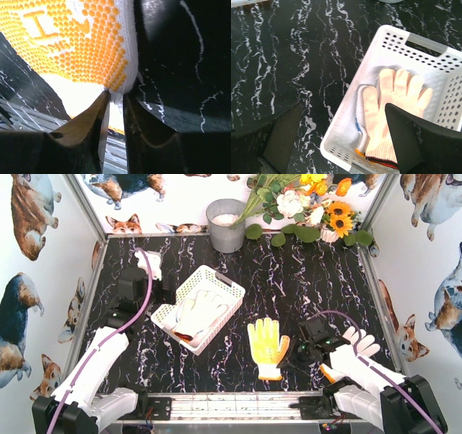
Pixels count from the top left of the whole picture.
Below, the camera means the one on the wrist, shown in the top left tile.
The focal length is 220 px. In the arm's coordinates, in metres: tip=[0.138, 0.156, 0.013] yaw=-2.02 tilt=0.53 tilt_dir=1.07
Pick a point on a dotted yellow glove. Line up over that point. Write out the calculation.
Dotted yellow glove: at (70, 2)
Where the gripper would land: (119, 90)
Error right in the image ≈ -0.025 m
Error up in the image ≈ 0.065 m
Image right, in the arm's axes = (cos(yaw), sin(yaw)) = (cos(-2.02), sin(-2.02)) = (-0.434, -0.901)
Image up, in the arm's axes = (-sin(yaw), cos(yaw)) = (0.901, -0.434)
Move = error right * image right + error up * image up = -0.025 * (-0.434, -0.901) + 0.065 * (0.901, -0.434) = (0.069, -0.006) m
Target = tip + move = (0.138, 0.156) + (0.069, -0.006) = (0.207, 0.150) m
Length of the move = sqrt(0.069^2 + (-0.006)^2) = 0.069 m
Lined up before the move (within 0.02 m)? 0.069 >= 0.02, so no
